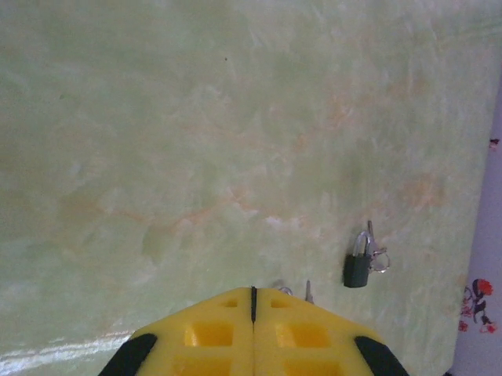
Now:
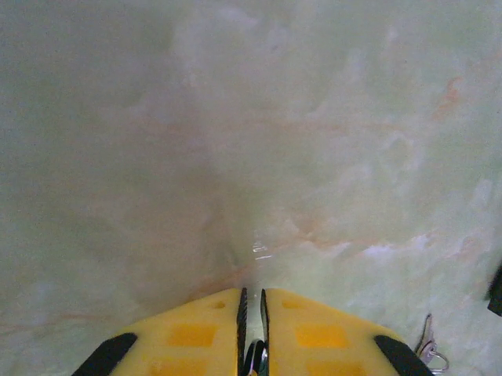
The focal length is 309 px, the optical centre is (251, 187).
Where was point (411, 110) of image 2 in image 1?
[283, 143]
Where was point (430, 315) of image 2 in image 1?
[309, 281]
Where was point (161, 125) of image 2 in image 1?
[180, 125]
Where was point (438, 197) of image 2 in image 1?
[302, 196]
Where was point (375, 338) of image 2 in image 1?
on the gripper
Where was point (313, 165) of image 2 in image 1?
[240, 160]
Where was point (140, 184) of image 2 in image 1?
[168, 149]
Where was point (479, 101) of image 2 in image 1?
[314, 147]
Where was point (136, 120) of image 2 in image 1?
[171, 120]
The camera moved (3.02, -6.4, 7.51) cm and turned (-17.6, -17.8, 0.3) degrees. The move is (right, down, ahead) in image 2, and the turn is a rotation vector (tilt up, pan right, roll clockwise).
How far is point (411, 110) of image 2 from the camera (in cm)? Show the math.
Same point in image 1: (283, 143)
Lens distortion: small
With the camera's turn undone = (283, 143) rotated by (17.6, 17.8, -0.3) degrees = (396, 28)
Shift in y = 28 - 110 = -82 px
Pixels from centre = 28 - 187 = -159 px
Depth = (focal length × move down - pixels from centre × move ahead) / shift = (309 × (-6.4) - (-159) × 7.51) / (-82) = (-1977.6 - (-1194.09)) / (-82) = -783.51 / (-82) = 9.6 cm
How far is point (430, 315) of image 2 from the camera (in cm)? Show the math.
Same point in image 1: (309, 281)
Lens distortion: small
With the camera's turn undone = (309, 281) rotated by (17.6, 17.8, -0.3) degrees = (414, 187)
Shift in y = 187 - 315 = -128 px
Pixels from centre = 187 - 187 = 0 px
Depth = (focal length × move down - pixels from centre × move ahead) / shift = (309 × (-6.4) - 0 × 7.51) / (-128) = (-1977.6 - 0) / (-128) = -1977.6 / (-128) = 15.4 cm
